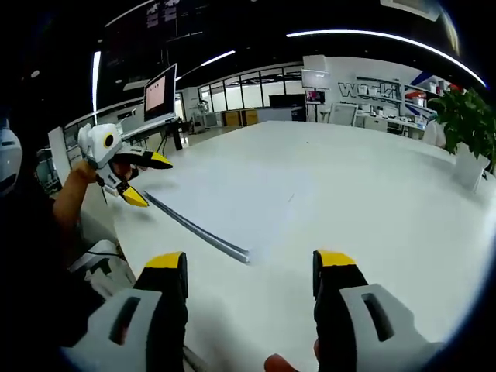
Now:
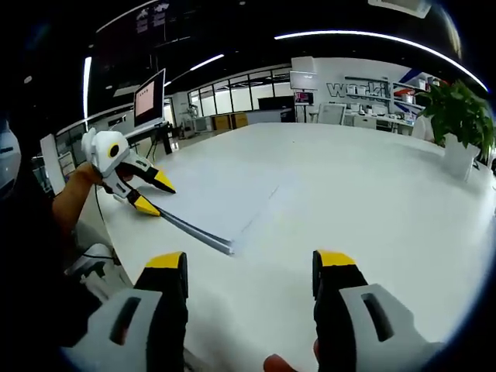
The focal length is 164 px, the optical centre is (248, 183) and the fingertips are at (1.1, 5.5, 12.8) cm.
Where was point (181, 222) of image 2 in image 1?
[186, 221]
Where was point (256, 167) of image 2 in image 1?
[270, 168]
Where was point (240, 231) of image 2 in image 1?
[250, 235]
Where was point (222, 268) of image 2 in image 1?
[226, 271]
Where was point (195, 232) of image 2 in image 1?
[200, 232]
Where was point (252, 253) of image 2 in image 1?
[260, 257]
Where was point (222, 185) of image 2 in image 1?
[234, 186]
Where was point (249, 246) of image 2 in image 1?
[259, 250]
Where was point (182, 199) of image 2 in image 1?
[191, 197]
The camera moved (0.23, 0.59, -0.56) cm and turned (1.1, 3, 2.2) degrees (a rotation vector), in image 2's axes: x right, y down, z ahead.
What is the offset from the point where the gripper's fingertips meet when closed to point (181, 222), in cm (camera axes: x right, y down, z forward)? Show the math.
Match in image 1: (186, 221)
Lens distortion: small
Without the rotation = (186, 221) rotated by (-1.1, -3, -2.2) degrees = (177, 228)
Disparity in y = 228 − 222 = 6 px, too small to triangulate
Depth ≈ 20.6 cm
Right of the camera ≈ -9.2 cm
Down from the camera ≈ 5.4 cm
From the fingertips = (right, down, depth) − fingertips = (-9.2, 5.4, 20.6) − (1.1, 5.5, 12.8) = (-10.3, -0.1, 7.8) cm
Would closing now pinch that exact spot? no
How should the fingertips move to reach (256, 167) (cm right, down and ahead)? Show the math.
Match in image 1: (270, 168)
Lens distortion: small
Without the rotation = (270, 168) rotated by (-1.1, -3, -2.2) degrees = (261, 171)
Disparity in x = 261 − 256 = 5 px, too small to triangulate
Depth ≈ 36.2 cm
Right of the camera = (x − centre x) × depth ÷ focal length = (256 − 248) × 36.2 ÷ 164 = 1.8 cm
Down from the camera = (y − centre y) × depth ÷ focal length = (167 − 183) × 36.2 ÷ 164 = -3.5 cm
From the fingertips = (right, down, depth) − fingertips = (1.8, -3.5, 36.2) − (1.1, 5.5, 12.8) = (0.7, -9.0, 23.4) cm
Would closing now pinch that exact spot? no
